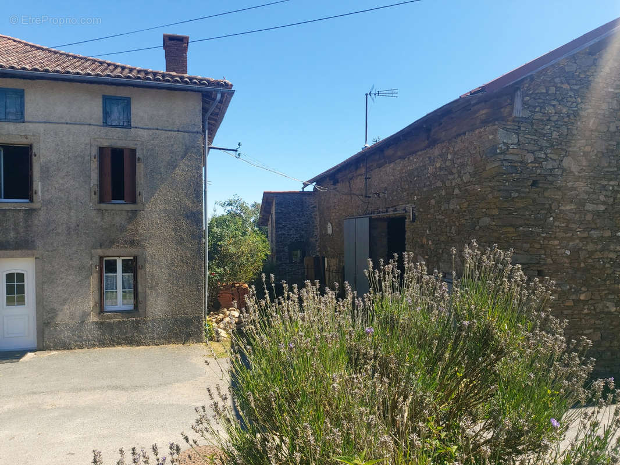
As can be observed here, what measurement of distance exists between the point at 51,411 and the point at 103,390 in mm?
825

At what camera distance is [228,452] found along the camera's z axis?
264 centimetres

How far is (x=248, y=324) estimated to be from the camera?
3.40 meters

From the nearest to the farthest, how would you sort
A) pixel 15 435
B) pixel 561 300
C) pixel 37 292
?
pixel 15 435 → pixel 561 300 → pixel 37 292

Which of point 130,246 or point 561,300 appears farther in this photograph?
point 130,246

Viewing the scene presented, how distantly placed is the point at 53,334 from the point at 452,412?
836 centimetres

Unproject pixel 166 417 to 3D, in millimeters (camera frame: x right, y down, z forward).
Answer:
(-1901, 2449, 5188)

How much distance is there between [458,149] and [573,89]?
2.00 metres

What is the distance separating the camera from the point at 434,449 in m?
2.83

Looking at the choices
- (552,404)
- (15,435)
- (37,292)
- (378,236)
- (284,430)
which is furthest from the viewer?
(378,236)

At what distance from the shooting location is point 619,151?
22.0 ft

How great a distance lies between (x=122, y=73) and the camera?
8.52 metres

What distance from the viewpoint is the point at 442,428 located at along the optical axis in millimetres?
3055

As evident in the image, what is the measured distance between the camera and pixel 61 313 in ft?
27.2

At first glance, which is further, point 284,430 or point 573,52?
point 573,52

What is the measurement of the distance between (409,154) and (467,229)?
296 centimetres

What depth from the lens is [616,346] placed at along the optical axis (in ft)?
21.8

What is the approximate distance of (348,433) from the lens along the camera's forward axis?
7.79ft

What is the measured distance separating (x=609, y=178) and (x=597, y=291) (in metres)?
1.95

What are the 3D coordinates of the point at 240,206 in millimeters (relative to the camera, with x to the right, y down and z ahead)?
(-6174, -2299, 34750)

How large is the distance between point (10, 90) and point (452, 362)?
32.2ft

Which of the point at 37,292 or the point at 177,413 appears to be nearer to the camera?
the point at 177,413

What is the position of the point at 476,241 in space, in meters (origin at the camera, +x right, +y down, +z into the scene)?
(2.87, 0.16, 6.76)
